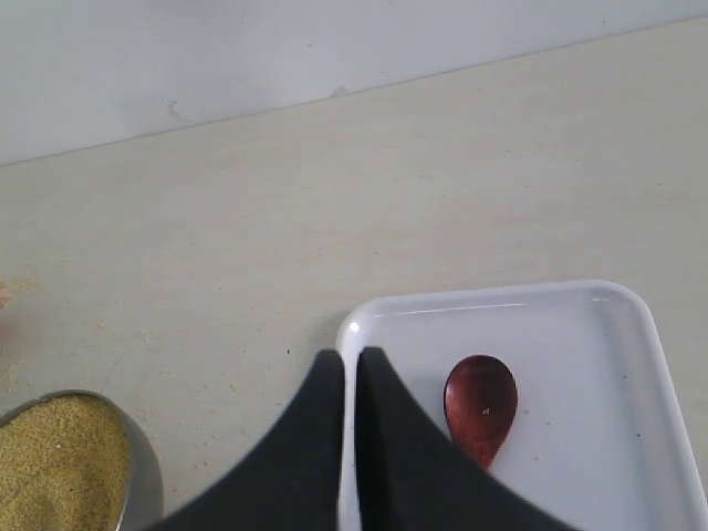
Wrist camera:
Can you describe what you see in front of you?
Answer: I see a pale wooden table with a white tray holding a dark red spoon-shaped object, a metal container of golden-brown grains at the lower left, and my dark gripper fingers at the bottom.
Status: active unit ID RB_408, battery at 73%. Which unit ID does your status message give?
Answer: RB_408
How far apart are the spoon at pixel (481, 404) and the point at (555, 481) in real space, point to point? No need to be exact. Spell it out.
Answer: Fifty-three millimetres.
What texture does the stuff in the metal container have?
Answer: It looks grainy, like a heap of small golden-brown grains.
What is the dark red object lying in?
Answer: The white tray.
